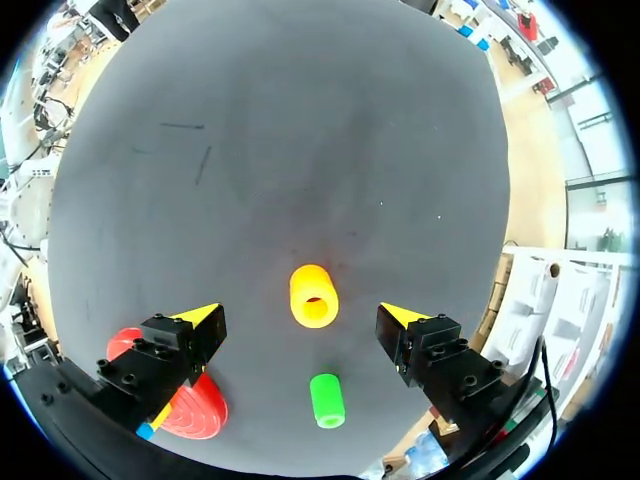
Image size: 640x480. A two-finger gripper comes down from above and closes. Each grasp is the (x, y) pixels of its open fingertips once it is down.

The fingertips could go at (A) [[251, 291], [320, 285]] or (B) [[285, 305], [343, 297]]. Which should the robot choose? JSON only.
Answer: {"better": "B", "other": "finger_hits_object"}

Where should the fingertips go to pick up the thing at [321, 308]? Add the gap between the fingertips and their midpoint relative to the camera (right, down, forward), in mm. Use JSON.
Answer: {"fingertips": [[278, 294], [348, 286]], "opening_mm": 49, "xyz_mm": [3, 39, 141]}

